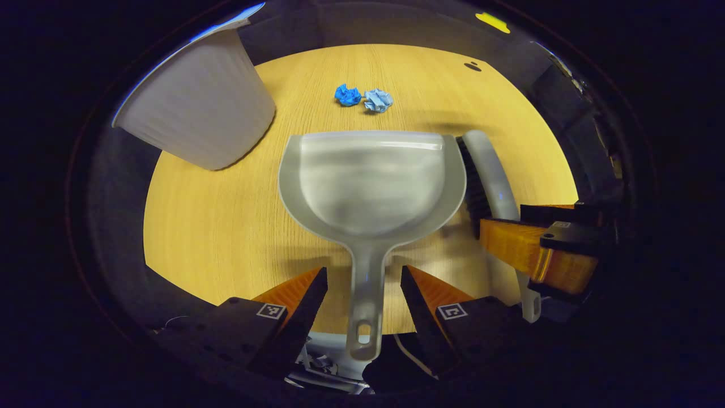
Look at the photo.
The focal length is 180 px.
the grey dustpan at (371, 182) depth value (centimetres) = 18.5
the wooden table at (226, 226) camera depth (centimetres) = 19.7
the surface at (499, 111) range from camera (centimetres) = 21.0
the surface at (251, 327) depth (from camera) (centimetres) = 5.1
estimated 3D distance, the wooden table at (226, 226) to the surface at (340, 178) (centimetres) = 17.5
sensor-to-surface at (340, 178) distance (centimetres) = 18.8
